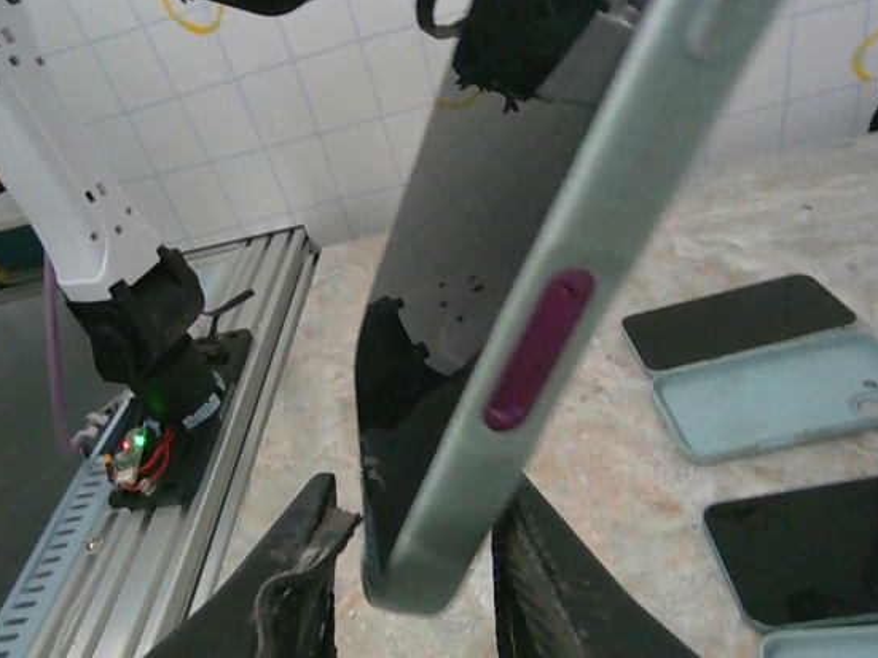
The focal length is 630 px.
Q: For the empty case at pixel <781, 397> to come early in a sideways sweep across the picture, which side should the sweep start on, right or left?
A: right
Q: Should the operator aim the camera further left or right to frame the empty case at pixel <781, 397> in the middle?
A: right
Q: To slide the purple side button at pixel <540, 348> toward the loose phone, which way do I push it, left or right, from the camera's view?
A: right
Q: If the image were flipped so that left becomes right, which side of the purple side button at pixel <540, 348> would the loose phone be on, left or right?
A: left
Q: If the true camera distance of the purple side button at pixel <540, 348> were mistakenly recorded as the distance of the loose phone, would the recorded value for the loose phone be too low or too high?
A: too low
